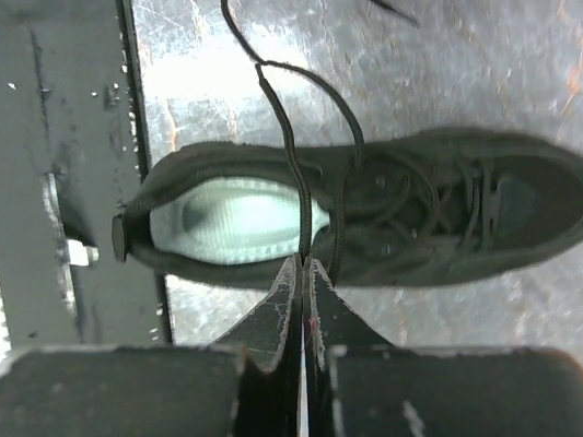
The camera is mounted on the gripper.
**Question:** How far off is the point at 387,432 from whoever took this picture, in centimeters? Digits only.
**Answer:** 3

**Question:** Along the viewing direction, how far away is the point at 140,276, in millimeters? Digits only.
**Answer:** 309

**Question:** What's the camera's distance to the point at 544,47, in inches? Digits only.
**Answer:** 11

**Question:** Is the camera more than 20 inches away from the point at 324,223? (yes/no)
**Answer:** No.

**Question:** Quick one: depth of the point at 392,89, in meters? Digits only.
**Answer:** 0.29

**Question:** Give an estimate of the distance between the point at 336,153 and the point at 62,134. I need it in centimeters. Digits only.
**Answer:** 20

